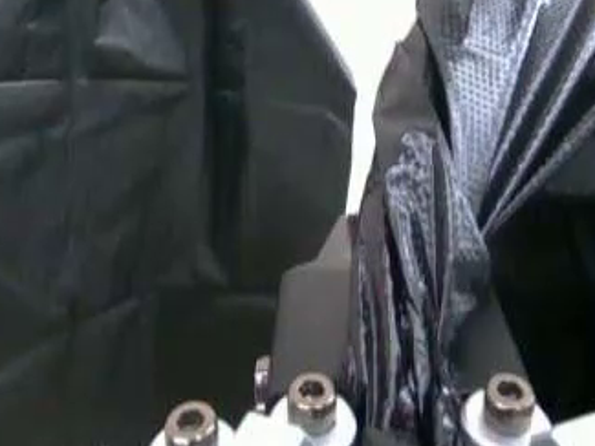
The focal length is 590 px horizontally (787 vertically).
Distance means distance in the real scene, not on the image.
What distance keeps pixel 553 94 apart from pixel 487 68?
1.4 cm

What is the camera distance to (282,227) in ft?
1.500

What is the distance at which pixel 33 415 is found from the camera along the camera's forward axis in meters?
0.364

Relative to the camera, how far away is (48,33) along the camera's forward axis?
12.79 inches

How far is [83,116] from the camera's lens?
0.354 metres

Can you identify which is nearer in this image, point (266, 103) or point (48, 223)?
point (48, 223)

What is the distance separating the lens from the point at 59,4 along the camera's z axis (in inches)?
12.89

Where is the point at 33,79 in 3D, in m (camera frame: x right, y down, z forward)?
(-0.139, -0.057, 0.322)

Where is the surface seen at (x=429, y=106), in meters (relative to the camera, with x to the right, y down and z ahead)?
(0.027, -0.018, 0.120)

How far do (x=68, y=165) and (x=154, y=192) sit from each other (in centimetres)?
7.1

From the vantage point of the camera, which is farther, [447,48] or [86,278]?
[86,278]

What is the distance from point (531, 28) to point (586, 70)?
0.013 meters

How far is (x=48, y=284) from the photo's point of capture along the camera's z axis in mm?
360

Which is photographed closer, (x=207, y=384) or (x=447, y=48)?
(x=447, y=48)

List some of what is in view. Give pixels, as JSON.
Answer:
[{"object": "bag film", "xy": [412, 364]}]

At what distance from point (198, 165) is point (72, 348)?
0.125 metres

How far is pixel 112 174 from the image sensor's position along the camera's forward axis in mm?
384

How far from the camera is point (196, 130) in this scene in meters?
0.416
